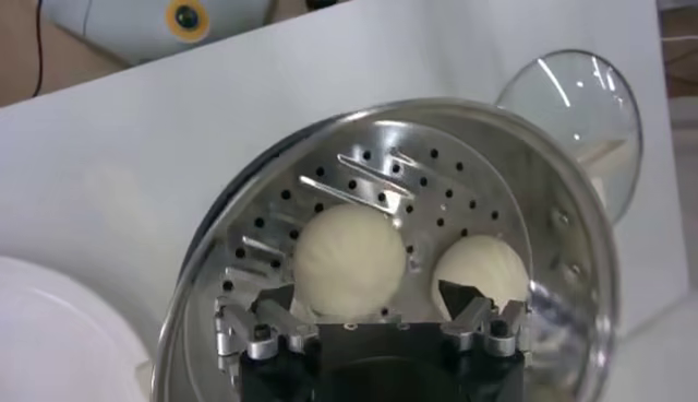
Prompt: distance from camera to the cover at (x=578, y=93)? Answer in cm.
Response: 49.5 cm

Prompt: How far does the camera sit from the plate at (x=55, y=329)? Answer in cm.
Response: 33.1 cm

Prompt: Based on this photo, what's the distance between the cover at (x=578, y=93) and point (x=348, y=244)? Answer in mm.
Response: 458 mm

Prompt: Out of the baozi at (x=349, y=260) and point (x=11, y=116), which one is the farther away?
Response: point (x=11, y=116)

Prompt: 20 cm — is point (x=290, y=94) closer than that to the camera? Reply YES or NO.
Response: NO

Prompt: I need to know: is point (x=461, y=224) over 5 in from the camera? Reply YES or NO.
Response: YES

